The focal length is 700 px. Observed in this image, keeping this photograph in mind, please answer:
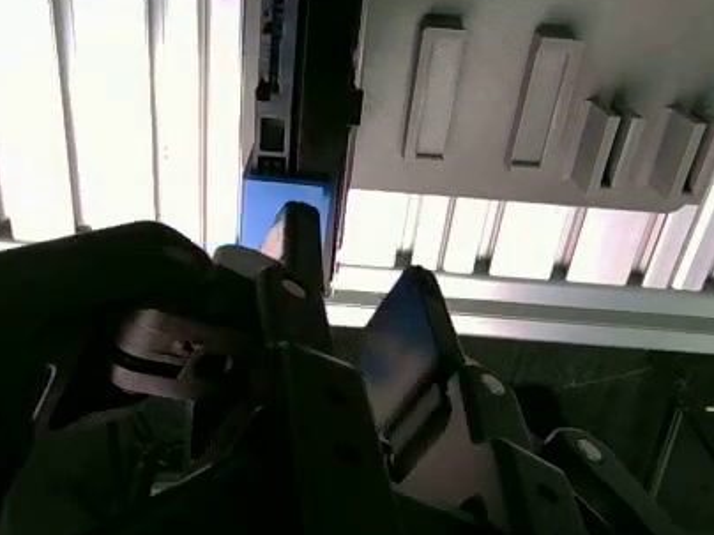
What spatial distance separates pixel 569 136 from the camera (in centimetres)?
31.6

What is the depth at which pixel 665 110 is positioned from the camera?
316 mm

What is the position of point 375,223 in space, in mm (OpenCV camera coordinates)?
(9, -21, 344)

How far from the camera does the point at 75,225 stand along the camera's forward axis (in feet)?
1.106

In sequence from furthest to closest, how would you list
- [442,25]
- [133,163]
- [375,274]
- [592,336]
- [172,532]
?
[592,336]
[375,274]
[133,163]
[442,25]
[172,532]

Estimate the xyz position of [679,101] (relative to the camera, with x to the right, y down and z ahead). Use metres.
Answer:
(0.138, -0.071, 0.316)

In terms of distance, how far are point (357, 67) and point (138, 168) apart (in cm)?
19.3

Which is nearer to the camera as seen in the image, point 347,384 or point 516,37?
point 347,384

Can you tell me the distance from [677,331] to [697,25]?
15.6cm

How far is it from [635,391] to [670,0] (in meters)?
1.276

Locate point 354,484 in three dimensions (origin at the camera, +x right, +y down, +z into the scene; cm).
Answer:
(0.0, 2.4, 7.7)

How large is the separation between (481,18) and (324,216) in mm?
164

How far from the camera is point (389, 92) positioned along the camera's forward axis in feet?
1.000

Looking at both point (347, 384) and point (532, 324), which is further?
point (532, 324)

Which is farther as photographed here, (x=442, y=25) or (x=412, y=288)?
(x=442, y=25)

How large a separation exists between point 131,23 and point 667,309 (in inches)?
11.71

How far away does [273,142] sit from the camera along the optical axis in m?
0.163

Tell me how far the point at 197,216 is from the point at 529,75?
0.162 m

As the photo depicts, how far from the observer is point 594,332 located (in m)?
0.379

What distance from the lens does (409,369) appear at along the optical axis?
0.134 m

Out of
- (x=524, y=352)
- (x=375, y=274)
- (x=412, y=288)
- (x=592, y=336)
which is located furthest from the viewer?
(x=524, y=352)

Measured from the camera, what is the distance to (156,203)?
1.097 ft

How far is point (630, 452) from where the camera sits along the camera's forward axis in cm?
151.5
